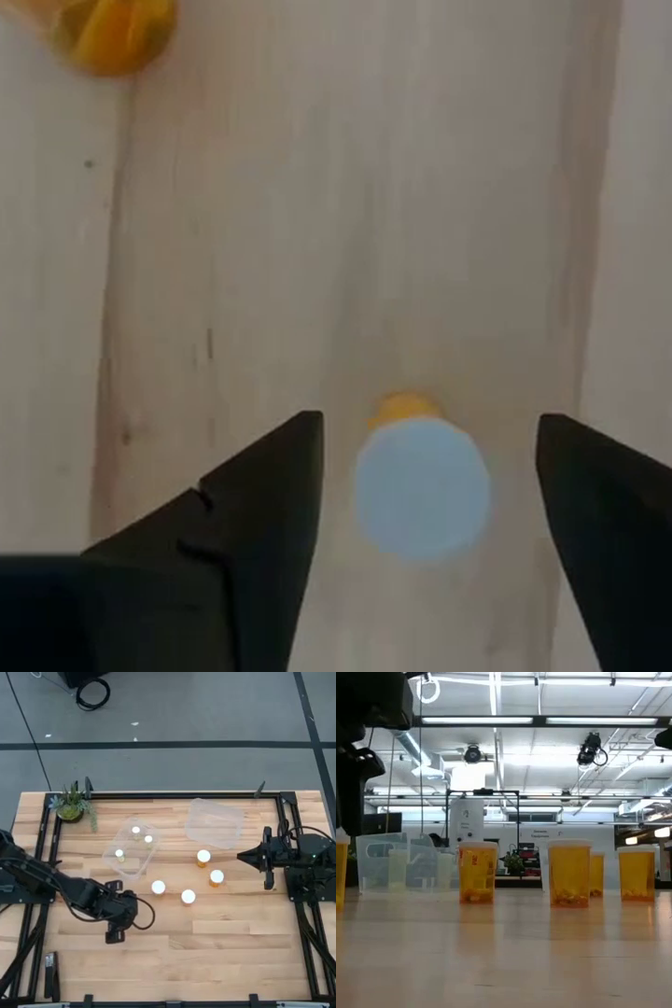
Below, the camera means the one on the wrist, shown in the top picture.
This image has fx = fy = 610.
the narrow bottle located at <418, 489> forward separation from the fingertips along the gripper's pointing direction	0.7 centimeters
